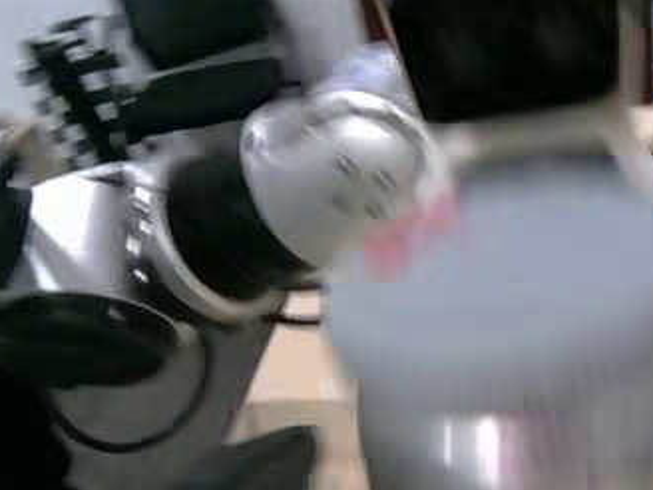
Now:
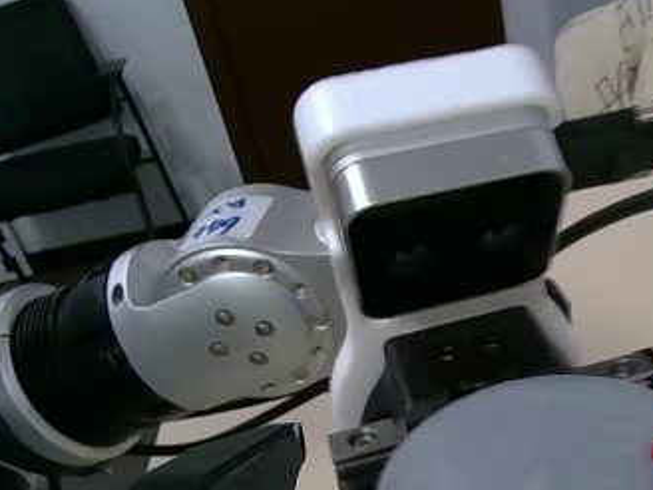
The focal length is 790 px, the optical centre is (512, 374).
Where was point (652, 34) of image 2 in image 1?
out of view
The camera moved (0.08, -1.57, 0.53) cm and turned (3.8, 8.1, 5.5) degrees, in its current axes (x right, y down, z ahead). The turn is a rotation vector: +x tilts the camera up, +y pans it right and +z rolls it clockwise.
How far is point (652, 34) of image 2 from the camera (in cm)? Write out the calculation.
In image 1: out of view, so can't triangulate
Depth by eye ≈ 125.0 cm
